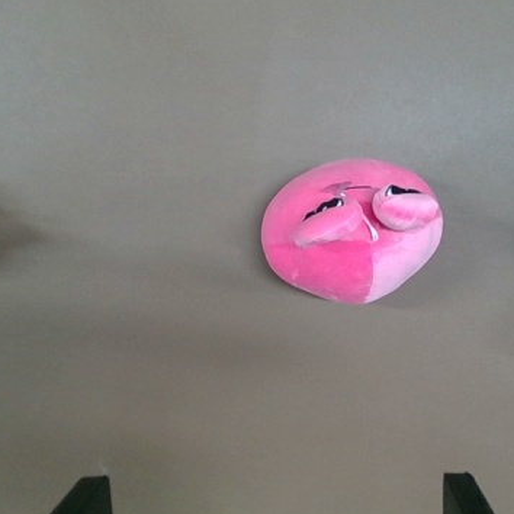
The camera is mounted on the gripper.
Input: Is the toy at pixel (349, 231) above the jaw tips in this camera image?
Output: Yes.
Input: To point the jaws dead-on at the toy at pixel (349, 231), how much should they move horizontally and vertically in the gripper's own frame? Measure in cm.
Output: Shift 4.2 centimeters right and 6.2 centimeters up.
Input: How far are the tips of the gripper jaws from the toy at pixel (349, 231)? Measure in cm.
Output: 33.0 centimeters, roughly.
